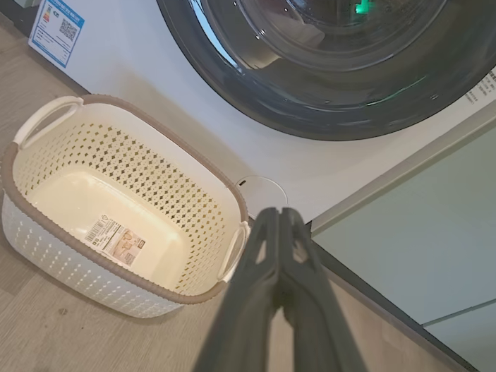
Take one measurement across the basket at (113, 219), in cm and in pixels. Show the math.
Actual size ≈ 25.4 cm
Edge pixels: (67, 285), (173, 135)
Apparent size = √((173 − 67)² + (285 − 135)²) = 184 px
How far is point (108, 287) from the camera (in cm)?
42.2
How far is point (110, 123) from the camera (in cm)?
52.7
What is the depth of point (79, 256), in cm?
38.7
